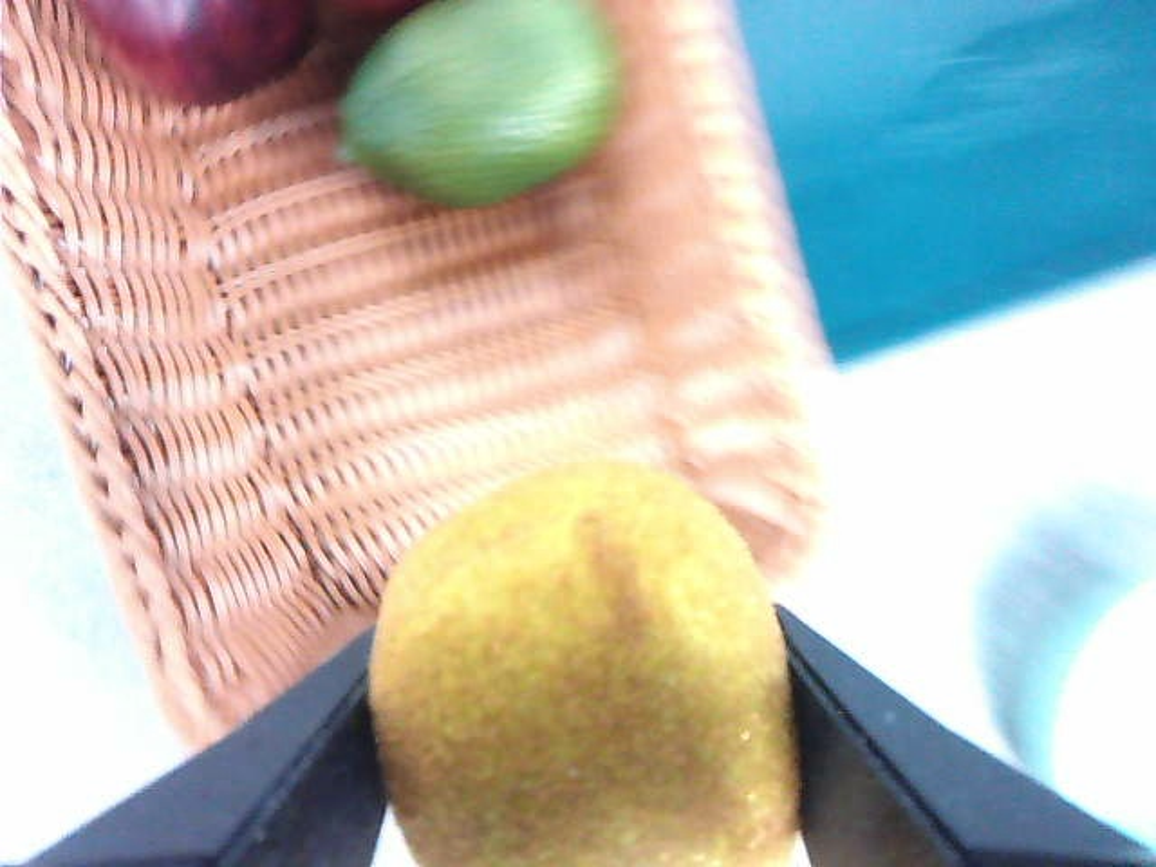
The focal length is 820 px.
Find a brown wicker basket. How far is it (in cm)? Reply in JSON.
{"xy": [302, 360], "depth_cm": 27.5}
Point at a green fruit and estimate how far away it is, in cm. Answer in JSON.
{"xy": [483, 98], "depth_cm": 23.2}
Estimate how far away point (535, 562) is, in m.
0.09
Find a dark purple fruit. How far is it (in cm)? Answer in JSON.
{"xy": [203, 53], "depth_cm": 23.1}
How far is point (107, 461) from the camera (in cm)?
22.1
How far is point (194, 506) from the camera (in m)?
0.24
